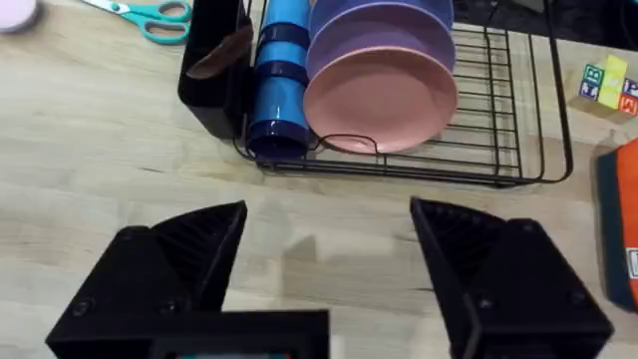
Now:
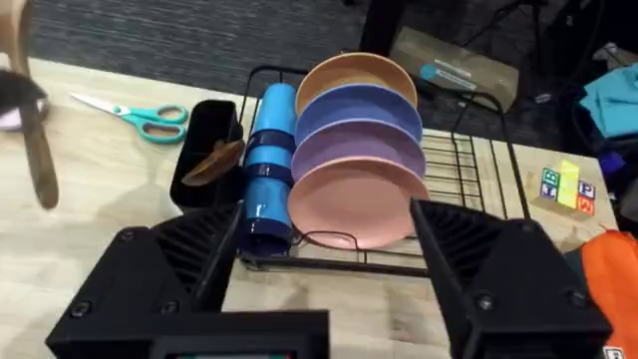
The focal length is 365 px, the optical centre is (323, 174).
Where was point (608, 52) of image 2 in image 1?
out of view
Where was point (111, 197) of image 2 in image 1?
[120, 103]
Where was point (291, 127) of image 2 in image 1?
[305, 17]
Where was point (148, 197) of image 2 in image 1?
[158, 102]
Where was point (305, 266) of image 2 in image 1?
[322, 171]
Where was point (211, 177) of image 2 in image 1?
[219, 66]
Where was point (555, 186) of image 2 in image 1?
[597, 85]
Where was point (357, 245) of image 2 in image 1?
[377, 149]
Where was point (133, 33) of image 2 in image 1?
out of view
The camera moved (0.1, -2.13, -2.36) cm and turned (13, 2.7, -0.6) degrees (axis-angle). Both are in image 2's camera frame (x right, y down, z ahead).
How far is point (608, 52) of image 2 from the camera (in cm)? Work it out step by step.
Match in image 1: out of view, so can't triangulate
Depth ~ 197.9 cm
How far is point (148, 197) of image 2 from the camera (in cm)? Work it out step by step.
Match in image 1: (158, 102)
Lens distortion: small
With the camera's turn undone = (158, 102) rotated by (-13, -2.7, 0.6) degrees = (141, 183)
Shift in y = 183 - 197 = -14 px
Pixels from centre = 183 - 174 = 9 px
Depth = (focal length * move down - pixels from centre * move ahead) / shift = (365 * (-2.13) - 9 * (-2.36)) / (-14) = (-777.45 - (-21.24)) / (-14) = -756.21 / (-14) = 54.0 cm
